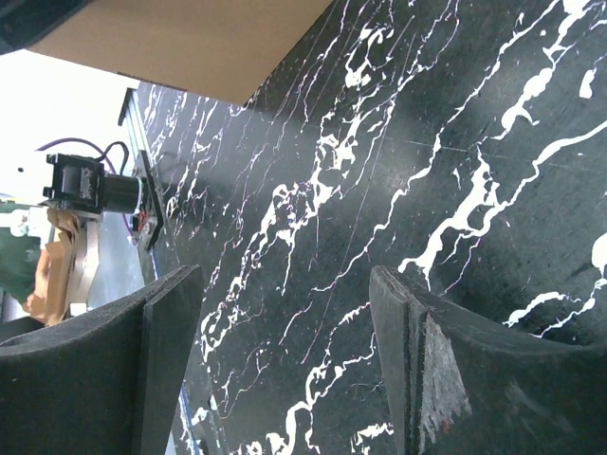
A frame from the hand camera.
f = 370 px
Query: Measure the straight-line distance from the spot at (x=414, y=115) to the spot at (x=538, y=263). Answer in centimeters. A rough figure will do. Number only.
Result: 10
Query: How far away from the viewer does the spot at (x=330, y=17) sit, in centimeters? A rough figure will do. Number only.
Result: 28
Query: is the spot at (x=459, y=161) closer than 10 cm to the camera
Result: No
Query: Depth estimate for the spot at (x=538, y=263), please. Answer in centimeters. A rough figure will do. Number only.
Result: 16
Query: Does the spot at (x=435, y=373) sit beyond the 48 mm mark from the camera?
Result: Yes
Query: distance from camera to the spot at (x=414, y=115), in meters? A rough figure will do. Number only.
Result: 0.21
